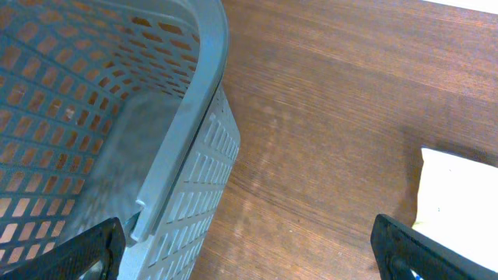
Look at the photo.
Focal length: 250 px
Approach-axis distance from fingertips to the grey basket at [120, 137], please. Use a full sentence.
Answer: In the pointing direction, the distance still to close between the jaws and the grey basket is 32.6 cm.
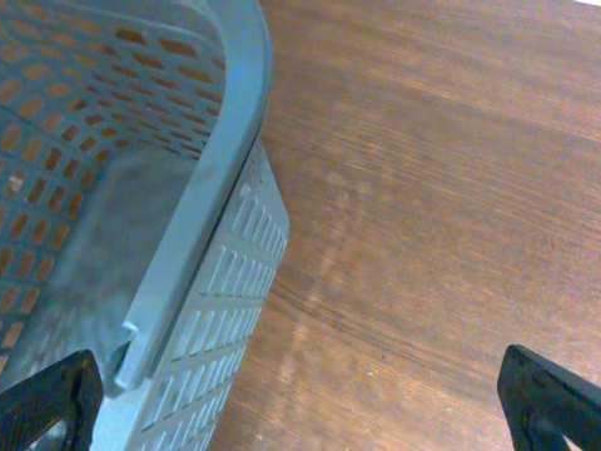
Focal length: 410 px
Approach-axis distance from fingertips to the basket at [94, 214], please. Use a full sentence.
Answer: In the pointing direction, the distance still to close between the jaws and the basket is 33.1 cm.
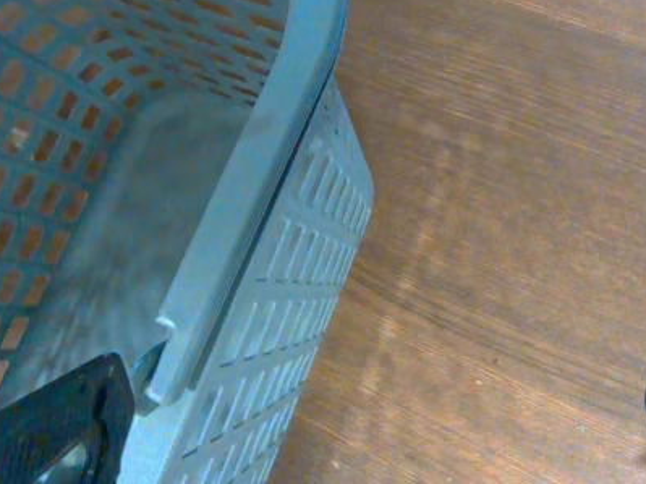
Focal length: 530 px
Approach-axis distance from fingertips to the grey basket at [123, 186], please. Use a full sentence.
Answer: In the pointing direction, the distance still to close between the jaws and the grey basket is 32.6 cm.
